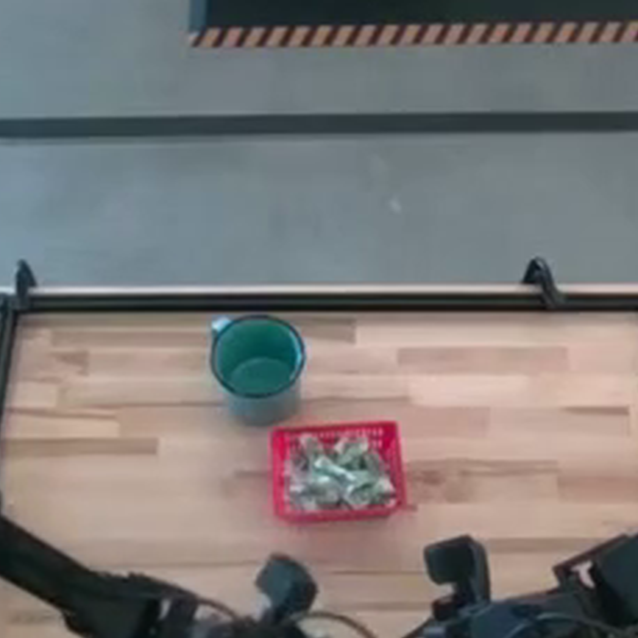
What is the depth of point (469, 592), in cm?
84.0
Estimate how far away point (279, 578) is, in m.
0.887
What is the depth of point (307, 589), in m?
0.868
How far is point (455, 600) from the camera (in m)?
0.832
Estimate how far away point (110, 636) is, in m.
0.776
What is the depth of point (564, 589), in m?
0.735
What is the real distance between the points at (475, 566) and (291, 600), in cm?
18.1
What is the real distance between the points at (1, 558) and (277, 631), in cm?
30.4
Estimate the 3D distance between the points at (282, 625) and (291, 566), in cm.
5.9
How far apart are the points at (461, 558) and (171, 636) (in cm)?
27.7
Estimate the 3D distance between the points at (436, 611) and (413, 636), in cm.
5.4
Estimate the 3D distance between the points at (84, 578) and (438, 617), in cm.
32.7
